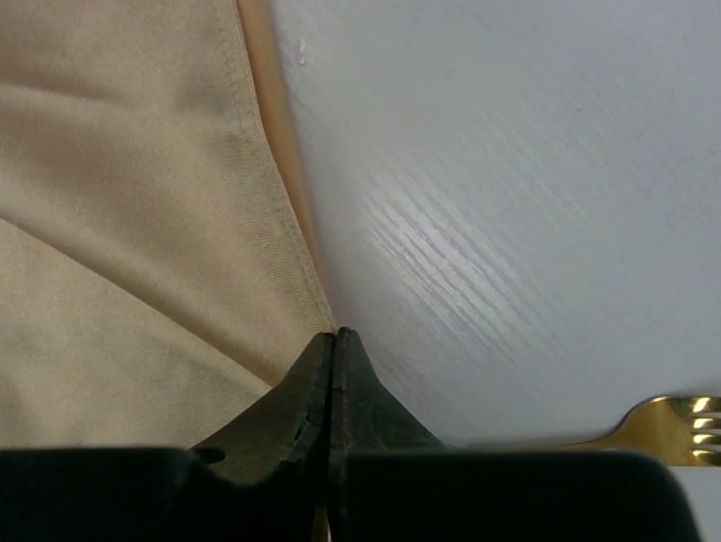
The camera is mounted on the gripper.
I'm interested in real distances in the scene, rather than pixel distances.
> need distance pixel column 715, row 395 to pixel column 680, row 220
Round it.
about 6 centimetres
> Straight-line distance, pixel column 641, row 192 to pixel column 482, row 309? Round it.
about 6 centimetres
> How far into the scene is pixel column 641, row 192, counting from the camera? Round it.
about 18 centimetres
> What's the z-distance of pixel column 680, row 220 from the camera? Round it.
about 18 centimetres
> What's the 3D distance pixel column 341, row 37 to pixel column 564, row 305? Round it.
about 11 centimetres
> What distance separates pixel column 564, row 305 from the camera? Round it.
about 19 centimetres
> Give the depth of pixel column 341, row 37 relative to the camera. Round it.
about 17 centimetres
